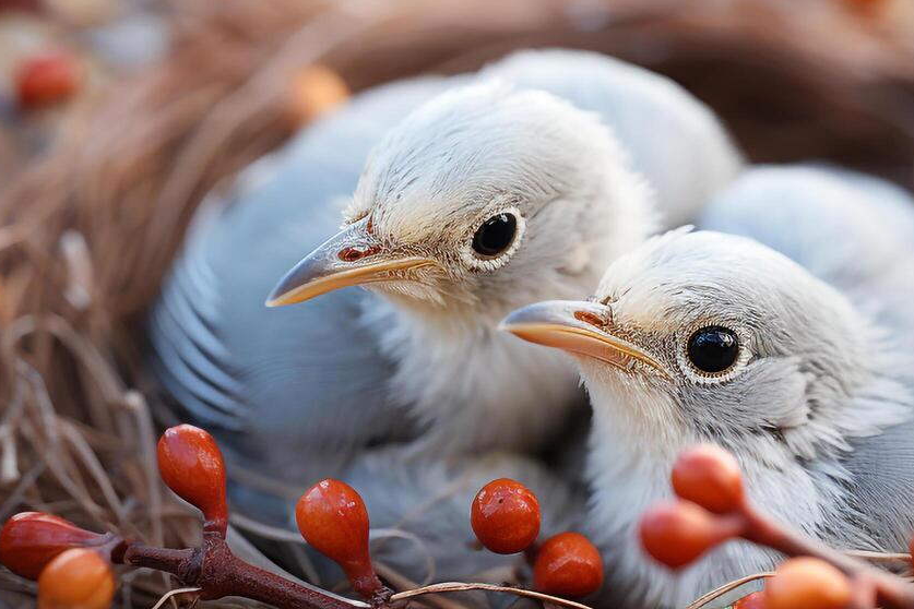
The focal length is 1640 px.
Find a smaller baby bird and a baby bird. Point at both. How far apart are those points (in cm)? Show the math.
Smaller baby bird: at (799, 375), depth ≈ 15.5 cm
Baby bird: at (425, 258), depth ≈ 15.8 cm
Offset in the image plane ≈ 3.8 cm
Depth offset = 15.8 - 15.5 = 0.3 cm
Distance = √(offset in the image plane² + depth offset²) = √(3.8² + 0.3²) = 3.8 cm
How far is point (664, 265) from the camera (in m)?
0.149
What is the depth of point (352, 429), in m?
0.171
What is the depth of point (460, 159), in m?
0.155
